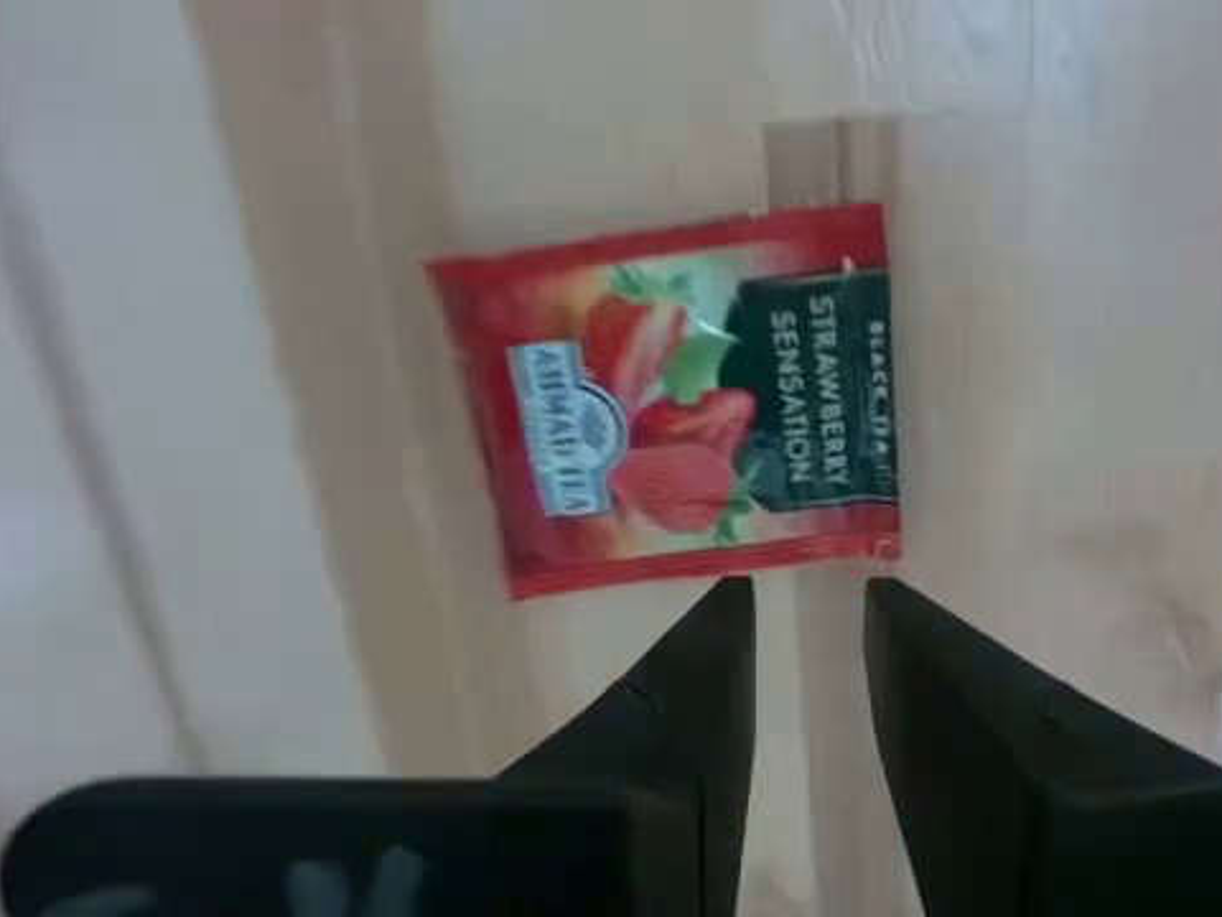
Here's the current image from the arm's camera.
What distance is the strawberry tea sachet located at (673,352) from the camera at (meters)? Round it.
Roughly 0.15 m from the viewpoint.
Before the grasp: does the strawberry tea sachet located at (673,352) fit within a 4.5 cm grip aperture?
No.
